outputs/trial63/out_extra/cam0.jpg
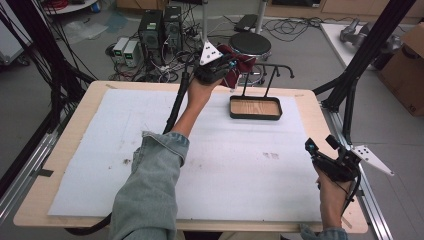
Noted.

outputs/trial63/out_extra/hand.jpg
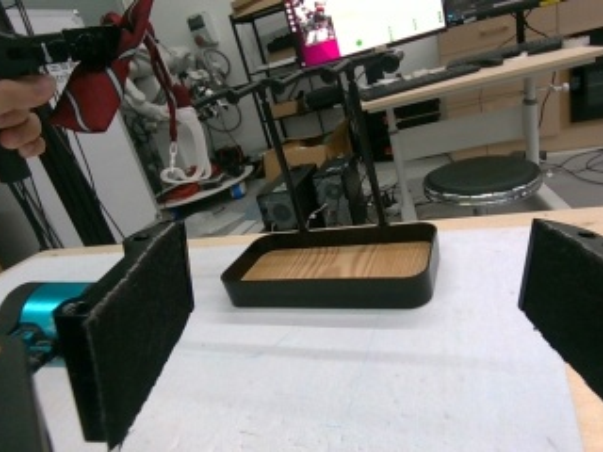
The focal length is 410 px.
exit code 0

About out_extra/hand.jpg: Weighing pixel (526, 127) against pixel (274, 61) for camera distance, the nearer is pixel (526, 127).
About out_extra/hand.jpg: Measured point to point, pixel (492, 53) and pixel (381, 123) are 1.23 metres apart.
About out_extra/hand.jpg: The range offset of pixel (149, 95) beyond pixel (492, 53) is 1.42 metres.
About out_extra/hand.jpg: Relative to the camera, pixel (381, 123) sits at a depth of 2.79 metres.
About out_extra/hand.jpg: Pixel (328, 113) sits 3.13 metres from the camera.
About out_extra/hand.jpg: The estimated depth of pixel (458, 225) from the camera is 0.45 metres.
